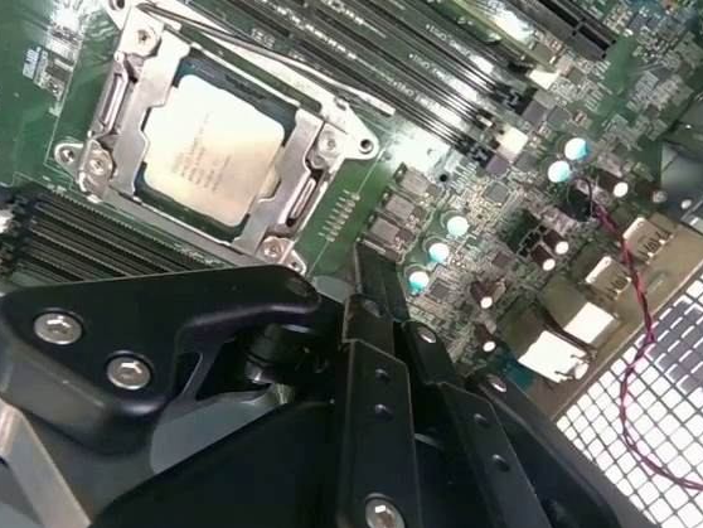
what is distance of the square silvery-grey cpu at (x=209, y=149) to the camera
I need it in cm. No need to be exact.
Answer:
18 centimeters.
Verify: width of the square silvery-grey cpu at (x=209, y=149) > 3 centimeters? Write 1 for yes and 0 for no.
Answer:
1
